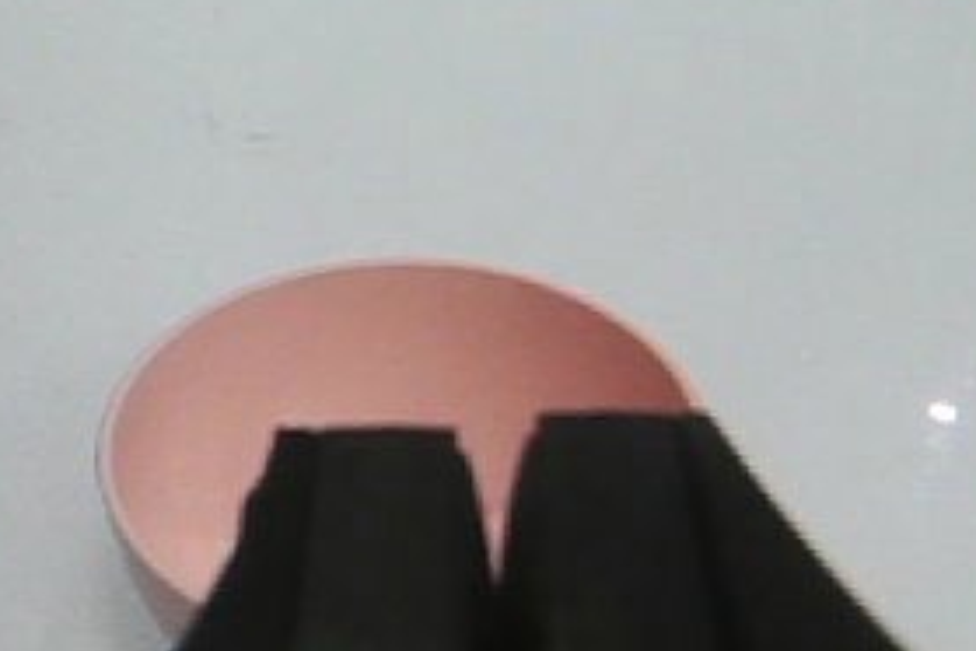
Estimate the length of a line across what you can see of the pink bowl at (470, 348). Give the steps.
Physical size ≈ 13.7 cm
Edges: (102, 488), (646, 342)
Size in the image = √((646 - 102)² + (488 - 342)²) = 563 px
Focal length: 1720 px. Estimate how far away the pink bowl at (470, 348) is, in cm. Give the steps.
Depth = focal length × physical size / size in the image = 1720 × 13.7 / 563 = 41.9 cm
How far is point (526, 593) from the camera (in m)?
0.10
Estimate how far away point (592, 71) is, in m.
0.68
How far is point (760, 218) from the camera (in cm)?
58.3
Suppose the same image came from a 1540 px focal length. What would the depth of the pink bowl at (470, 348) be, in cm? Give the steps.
Depth = focal length × physical size / size in the image = 1540 × 13.7 / 563 = 37.5 cm
